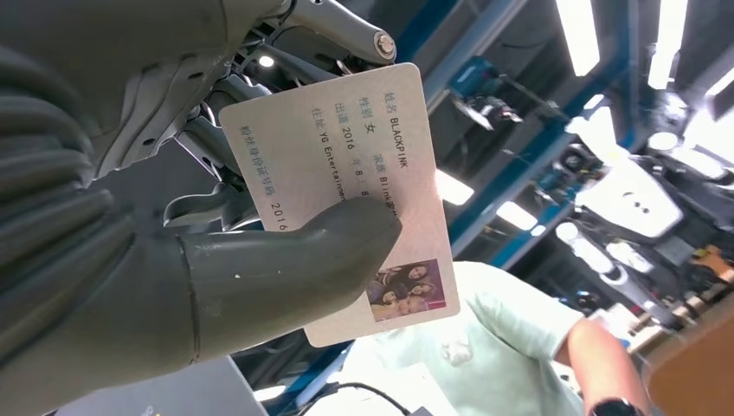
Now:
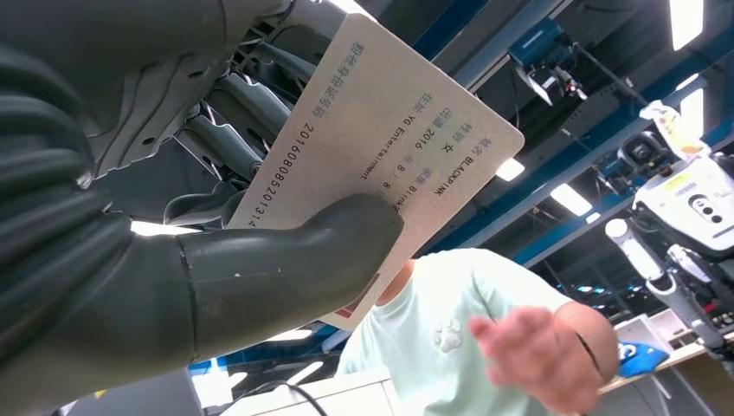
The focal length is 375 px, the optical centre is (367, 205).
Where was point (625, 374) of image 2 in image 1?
hidden
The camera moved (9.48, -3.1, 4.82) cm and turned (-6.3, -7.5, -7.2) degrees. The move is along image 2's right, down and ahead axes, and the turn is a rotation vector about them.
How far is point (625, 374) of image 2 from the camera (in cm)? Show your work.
Same point in image 1: hidden, so can't triangulate
Depth by eye ≈ 203.9 cm
